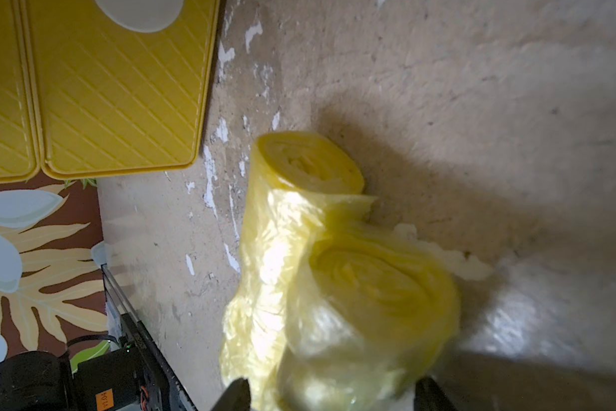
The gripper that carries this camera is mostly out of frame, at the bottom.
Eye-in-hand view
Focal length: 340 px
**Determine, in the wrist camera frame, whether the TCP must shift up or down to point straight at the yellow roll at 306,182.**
up

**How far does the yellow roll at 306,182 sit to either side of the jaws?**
left: 0.007 meters

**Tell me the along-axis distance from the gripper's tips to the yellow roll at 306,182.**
around 0.023 meters

